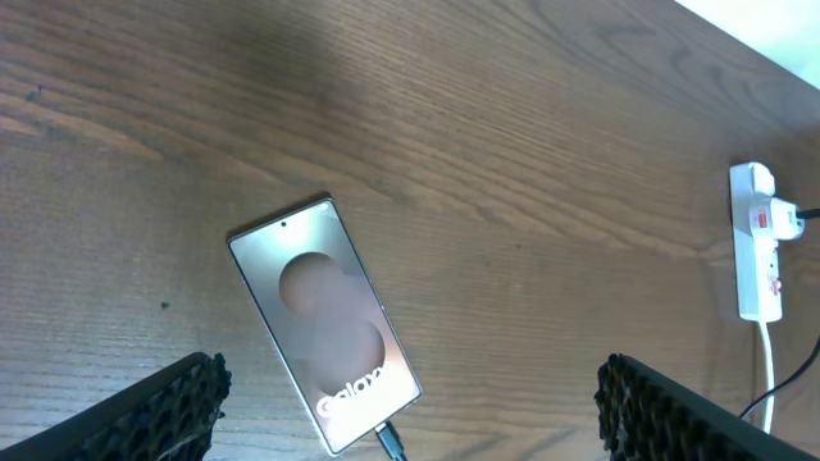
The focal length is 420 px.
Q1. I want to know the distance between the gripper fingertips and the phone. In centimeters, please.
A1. 20.9 centimeters

